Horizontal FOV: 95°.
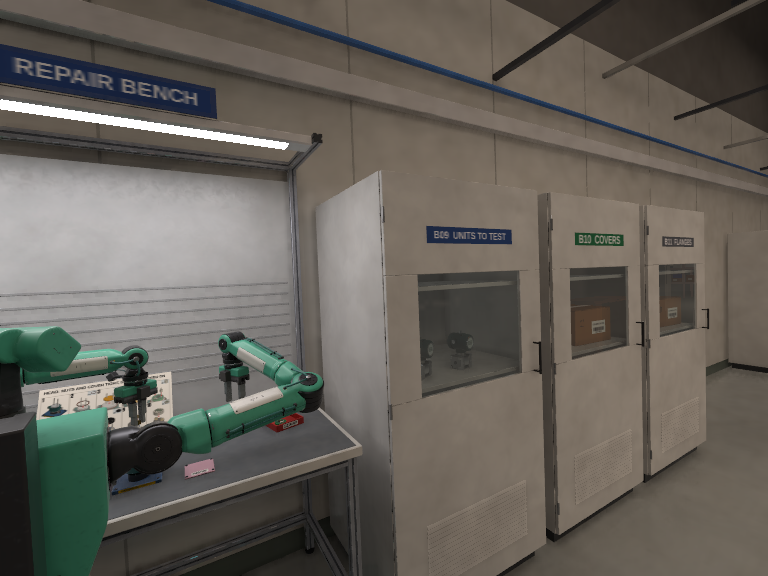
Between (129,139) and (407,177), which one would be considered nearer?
(407,177)

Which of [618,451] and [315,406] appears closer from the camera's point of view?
[315,406]

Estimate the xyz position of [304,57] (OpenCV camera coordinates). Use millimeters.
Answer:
(-440, -1276, 1943)

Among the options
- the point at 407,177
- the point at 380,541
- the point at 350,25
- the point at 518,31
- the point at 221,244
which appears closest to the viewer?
the point at 407,177

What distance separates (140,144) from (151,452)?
1352 mm

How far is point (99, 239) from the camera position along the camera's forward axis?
147.6 centimetres

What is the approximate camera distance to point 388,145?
221.4 centimetres

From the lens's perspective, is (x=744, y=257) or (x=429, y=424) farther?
(x=744, y=257)

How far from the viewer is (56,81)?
108.3 cm

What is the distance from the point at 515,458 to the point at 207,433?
1.430 meters

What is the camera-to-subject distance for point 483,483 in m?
1.587

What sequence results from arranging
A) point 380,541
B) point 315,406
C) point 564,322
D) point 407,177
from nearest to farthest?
point 315,406 < point 407,177 < point 380,541 < point 564,322

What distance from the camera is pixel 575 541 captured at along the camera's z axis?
1.930 metres

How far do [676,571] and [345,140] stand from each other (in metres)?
2.821

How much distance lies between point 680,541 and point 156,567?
2.658 m

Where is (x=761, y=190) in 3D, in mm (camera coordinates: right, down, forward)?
(5912, -1527, 5496)

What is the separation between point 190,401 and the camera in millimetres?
1648

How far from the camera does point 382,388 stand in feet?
4.548

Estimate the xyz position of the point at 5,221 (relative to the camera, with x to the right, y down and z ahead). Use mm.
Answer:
(-1441, -253, 1336)

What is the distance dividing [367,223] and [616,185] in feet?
10.796

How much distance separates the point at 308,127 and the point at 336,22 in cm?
66.5

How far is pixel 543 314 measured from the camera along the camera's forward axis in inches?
73.84

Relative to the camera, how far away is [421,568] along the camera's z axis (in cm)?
141.9
